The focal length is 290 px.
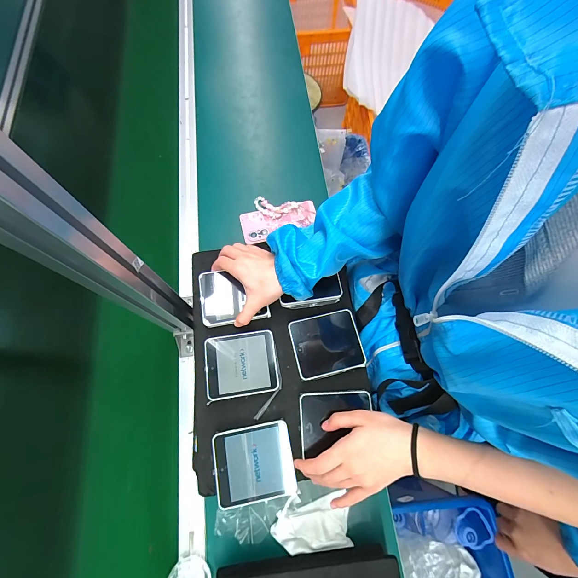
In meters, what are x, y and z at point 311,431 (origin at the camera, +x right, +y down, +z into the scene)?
(0.029, 0.188, 0.380)

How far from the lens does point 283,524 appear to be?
452 millimetres

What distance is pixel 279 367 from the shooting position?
41.3cm

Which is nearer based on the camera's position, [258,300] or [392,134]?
[392,134]

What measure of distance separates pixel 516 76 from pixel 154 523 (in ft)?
2.176

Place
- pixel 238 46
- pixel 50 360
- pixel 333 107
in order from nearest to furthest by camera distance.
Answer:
pixel 50 360, pixel 238 46, pixel 333 107

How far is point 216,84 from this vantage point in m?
0.781

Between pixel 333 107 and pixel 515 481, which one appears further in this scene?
pixel 333 107

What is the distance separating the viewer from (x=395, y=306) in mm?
410

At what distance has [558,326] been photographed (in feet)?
0.470

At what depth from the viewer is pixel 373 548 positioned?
0.439 m

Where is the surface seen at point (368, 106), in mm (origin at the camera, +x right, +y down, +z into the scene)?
(346, -792, 1252)

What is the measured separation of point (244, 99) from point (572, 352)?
88.5cm

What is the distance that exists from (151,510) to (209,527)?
0.324 ft

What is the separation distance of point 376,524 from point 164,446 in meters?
0.378

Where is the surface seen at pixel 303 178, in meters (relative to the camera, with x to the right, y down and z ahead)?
(0.038, -0.279, 0.732)

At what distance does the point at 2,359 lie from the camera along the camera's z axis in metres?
0.619

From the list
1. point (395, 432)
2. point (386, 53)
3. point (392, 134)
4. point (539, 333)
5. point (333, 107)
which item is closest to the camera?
point (539, 333)

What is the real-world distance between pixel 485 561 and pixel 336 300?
0.748 m

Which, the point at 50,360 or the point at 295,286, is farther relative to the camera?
the point at 50,360

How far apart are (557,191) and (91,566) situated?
2.390 feet

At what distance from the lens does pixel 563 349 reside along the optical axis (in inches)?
5.38

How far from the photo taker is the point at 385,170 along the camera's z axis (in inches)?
11.48
